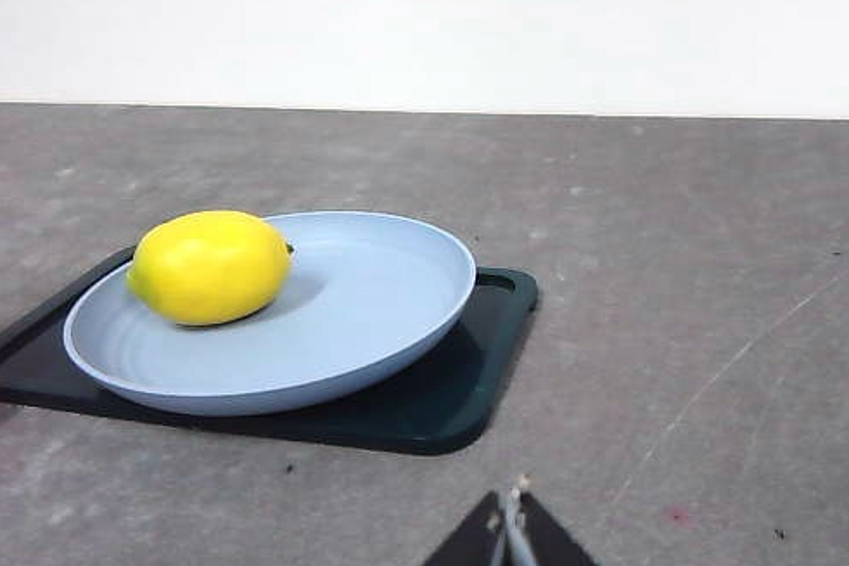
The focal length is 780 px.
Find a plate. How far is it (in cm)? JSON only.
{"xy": [377, 286], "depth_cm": 43.9}
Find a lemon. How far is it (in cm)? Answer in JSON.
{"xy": [208, 267], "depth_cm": 38.3}
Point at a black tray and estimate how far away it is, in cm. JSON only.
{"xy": [431, 407], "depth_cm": 35.1}
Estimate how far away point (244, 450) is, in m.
0.340
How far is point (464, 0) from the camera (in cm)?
71.7
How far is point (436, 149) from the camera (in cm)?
67.2
